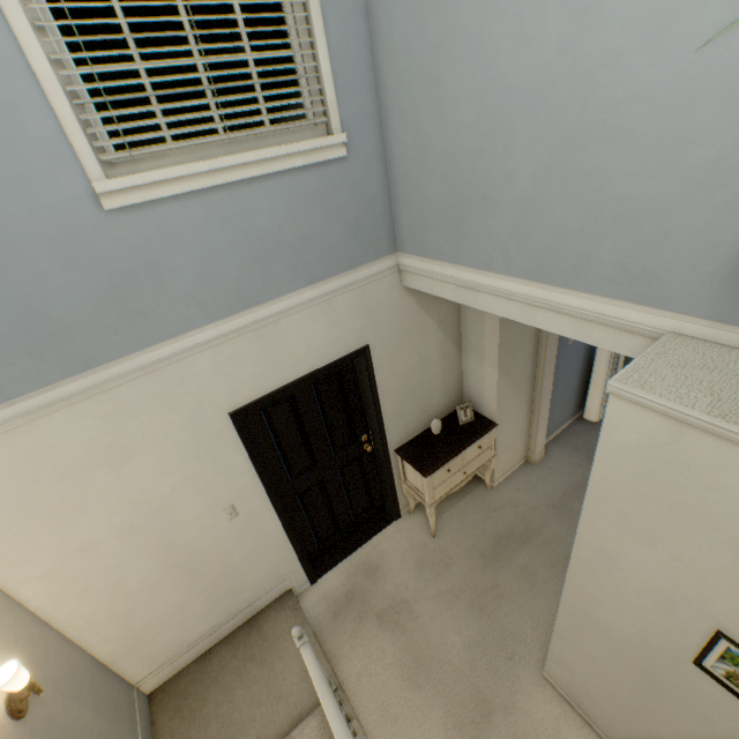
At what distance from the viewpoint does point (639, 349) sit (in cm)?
160

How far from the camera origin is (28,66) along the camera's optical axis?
1.39 metres

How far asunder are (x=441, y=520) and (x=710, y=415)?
3.16 metres

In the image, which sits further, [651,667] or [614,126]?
[651,667]

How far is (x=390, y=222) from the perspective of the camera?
2566 mm

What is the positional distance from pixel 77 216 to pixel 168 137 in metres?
0.56

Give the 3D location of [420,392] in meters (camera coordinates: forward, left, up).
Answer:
(3.44, -0.48, -0.21)

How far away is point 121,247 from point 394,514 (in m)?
3.38

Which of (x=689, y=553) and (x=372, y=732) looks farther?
(x=372, y=732)

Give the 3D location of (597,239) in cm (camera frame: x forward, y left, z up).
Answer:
(155, -96, 54)

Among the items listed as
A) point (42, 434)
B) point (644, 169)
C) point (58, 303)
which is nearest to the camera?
point (644, 169)

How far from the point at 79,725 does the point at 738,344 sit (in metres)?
3.64

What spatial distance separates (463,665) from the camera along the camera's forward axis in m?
2.84

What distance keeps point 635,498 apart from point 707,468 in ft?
1.06

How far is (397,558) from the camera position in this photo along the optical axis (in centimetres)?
363

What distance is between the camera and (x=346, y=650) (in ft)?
10.0

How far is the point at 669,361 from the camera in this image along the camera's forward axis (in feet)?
4.33

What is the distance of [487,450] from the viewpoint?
3678mm

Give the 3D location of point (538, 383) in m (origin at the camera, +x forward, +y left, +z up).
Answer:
(3.70, -1.70, -0.14)

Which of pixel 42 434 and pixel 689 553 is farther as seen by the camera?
pixel 42 434

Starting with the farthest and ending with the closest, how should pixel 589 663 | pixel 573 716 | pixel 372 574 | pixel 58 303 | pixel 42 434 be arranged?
pixel 372 574
pixel 573 716
pixel 589 663
pixel 42 434
pixel 58 303

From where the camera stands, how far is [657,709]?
6.07ft

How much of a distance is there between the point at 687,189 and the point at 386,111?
5.40ft
